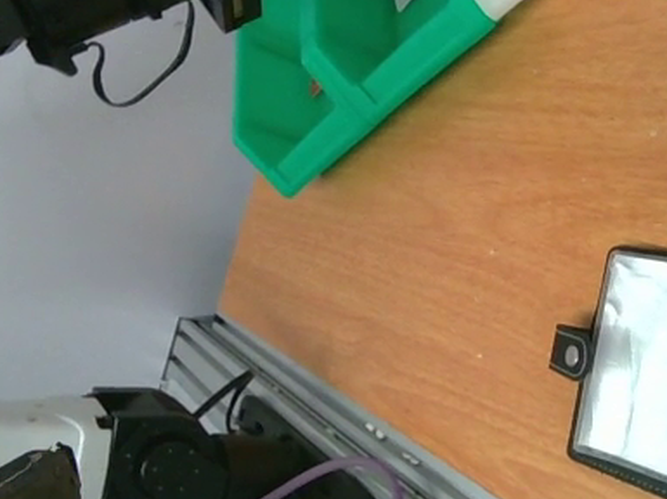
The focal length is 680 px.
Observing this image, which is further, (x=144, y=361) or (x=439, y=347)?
(x=144, y=361)

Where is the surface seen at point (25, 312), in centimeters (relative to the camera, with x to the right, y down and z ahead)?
(-30.6, 6.3, 70.2)

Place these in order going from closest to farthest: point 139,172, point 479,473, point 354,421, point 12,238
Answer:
point 479,473
point 354,421
point 12,238
point 139,172

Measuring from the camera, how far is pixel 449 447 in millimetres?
390

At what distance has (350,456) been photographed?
1.488 feet

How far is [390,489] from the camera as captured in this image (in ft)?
1.372

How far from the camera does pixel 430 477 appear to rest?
15.82 inches

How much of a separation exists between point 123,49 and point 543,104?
46.7cm

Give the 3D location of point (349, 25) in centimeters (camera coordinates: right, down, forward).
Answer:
(1.2, -16.4, 49.8)

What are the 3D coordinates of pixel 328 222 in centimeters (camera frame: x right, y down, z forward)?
(-0.3, -2.2, 56.2)

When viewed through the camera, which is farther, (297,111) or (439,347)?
(297,111)

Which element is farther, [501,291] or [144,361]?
[144,361]

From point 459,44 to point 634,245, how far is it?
0.571 feet

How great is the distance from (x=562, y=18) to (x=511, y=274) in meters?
0.153

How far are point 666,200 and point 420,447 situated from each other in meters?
0.207

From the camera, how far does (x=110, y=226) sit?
723mm

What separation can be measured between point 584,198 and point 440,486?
183 mm

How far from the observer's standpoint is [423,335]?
0.431 meters

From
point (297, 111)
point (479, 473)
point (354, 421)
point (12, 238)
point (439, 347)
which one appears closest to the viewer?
point (479, 473)

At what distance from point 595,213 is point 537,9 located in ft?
0.478

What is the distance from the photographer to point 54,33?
38.3cm

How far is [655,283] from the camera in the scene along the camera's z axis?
292mm

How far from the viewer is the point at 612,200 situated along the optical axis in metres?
0.330
